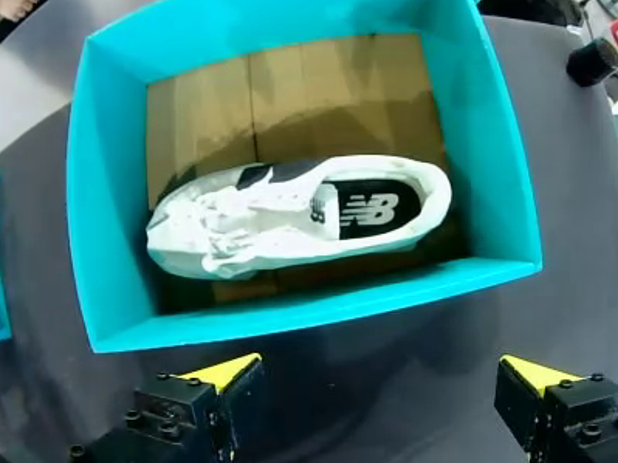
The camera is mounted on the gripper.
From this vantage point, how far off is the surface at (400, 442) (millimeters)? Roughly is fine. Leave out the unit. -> 333
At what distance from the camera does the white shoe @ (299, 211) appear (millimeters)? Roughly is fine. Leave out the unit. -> 246
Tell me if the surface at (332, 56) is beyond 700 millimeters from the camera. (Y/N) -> N
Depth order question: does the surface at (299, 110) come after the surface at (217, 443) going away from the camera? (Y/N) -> Y
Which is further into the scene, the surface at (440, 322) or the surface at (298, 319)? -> surface at (440, 322)
